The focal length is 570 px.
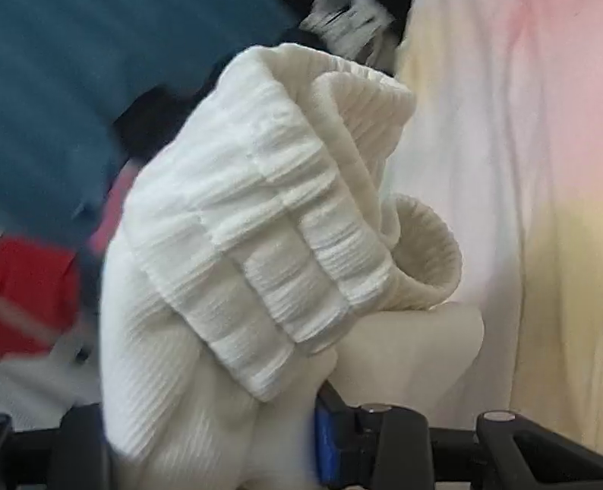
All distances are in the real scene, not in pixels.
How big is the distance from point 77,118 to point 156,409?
4.614 ft

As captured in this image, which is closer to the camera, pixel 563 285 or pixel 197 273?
pixel 197 273

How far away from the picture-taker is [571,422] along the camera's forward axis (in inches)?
12.31

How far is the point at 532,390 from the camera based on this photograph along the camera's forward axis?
0.347 meters

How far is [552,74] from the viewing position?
44.9 cm

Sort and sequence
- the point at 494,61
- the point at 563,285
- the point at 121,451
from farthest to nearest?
the point at 494,61
the point at 563,285
the point at 121,451

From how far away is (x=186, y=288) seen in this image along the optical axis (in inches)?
3.67

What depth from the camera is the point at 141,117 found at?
4.537 feet

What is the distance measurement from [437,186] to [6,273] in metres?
1.078

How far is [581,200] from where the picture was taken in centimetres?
38.0

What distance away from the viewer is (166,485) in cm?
9.2

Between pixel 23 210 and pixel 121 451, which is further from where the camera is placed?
pixel 23 210

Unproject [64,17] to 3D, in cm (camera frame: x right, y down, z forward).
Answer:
(-57.4, -56.7, 124.5)

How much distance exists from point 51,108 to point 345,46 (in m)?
0.734

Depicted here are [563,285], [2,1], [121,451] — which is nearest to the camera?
[121,451]

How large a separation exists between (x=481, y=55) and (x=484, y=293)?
9.99 inches

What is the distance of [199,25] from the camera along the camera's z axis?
4.558 ft

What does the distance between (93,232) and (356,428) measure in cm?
142.7

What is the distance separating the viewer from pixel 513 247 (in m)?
0.409

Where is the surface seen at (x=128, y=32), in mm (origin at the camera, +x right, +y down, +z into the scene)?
(-425, -537, 1322)

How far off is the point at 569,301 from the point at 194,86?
4.228 ft

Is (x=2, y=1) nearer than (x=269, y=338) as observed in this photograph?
No

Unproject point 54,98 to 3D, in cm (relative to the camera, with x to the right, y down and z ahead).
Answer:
(-60.7, -36.7, 129.5)
